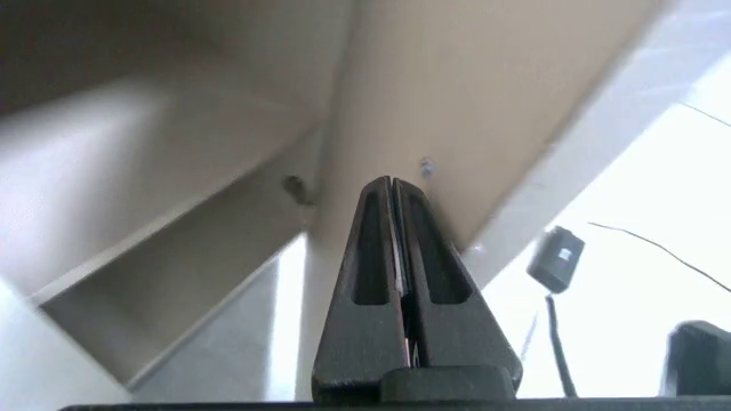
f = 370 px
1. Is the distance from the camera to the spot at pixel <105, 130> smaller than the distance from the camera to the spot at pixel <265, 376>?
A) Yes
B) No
A)
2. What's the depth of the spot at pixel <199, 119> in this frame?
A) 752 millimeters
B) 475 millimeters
B)
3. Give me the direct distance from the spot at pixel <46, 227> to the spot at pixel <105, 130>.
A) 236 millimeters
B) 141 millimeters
B)
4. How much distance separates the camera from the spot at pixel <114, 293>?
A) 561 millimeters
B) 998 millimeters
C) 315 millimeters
A)
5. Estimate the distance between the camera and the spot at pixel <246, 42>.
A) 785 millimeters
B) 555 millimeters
B)
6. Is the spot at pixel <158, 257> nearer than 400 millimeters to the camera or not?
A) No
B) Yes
A)
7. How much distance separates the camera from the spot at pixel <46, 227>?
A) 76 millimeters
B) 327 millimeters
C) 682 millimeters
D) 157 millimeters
B)
